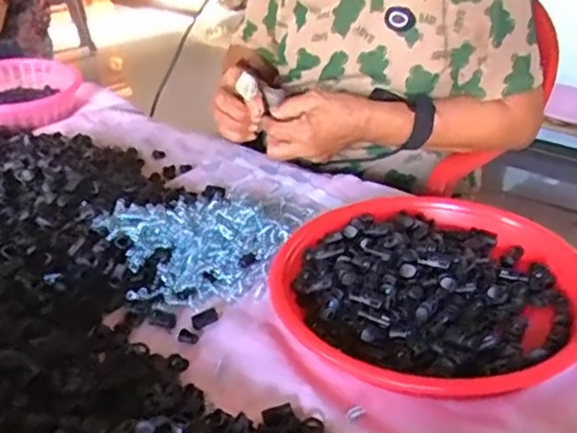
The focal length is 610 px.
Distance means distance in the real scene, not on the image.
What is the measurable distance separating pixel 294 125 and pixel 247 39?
0.319 metres

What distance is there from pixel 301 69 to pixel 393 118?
0.206 m

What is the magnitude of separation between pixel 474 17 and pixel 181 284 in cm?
45.5

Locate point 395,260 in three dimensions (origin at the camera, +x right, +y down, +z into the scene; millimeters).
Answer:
(86, 35, 482)

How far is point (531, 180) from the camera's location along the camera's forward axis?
1.986 metres

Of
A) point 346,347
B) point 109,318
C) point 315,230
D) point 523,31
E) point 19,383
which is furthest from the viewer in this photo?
point 523,31

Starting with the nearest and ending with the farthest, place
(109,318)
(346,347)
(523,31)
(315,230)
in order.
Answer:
(346,347) → (109,318) → (315,230) → (523,31)

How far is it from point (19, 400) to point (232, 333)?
15.3cm

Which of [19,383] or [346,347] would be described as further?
[346,347]

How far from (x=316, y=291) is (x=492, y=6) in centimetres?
41.0

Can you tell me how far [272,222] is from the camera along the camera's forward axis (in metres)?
0.581

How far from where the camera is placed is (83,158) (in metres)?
0.661

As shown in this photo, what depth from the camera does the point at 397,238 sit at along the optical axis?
1.631ft

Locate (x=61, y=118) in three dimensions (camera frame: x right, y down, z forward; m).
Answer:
(-0.310, -0.134, 0.869)

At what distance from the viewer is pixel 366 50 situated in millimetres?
764

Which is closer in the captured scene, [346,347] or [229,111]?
[346,347]

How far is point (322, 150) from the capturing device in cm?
69.7

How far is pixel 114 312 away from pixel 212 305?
0.075 meters

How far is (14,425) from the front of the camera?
0.345m

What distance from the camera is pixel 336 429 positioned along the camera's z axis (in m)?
0.378

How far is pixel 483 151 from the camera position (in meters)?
0.742

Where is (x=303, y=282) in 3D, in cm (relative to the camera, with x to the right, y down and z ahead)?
(1.3, 5.3, 49.0)

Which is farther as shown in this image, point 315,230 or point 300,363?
point 315,230
